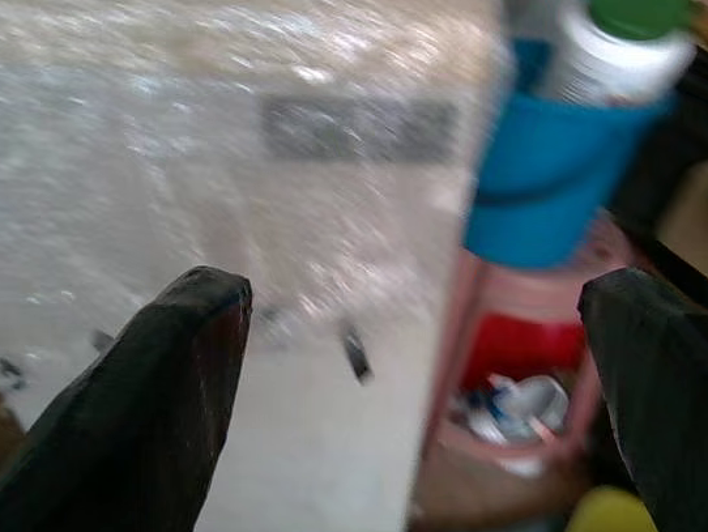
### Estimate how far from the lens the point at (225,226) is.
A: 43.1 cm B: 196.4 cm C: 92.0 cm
A: 43.1 cm

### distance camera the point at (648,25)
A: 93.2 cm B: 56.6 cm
B: 56.6 cm

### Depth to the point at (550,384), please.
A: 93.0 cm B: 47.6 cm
A: 93.0 cm

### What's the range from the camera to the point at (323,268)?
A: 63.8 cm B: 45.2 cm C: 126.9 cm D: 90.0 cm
B: 45.2 cm

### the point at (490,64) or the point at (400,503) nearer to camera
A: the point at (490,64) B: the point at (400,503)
A: the point at (490,64)

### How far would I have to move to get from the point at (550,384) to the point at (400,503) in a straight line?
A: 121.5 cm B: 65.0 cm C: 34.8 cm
C: 34.8 cm

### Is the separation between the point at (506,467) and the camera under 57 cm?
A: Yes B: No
B: No

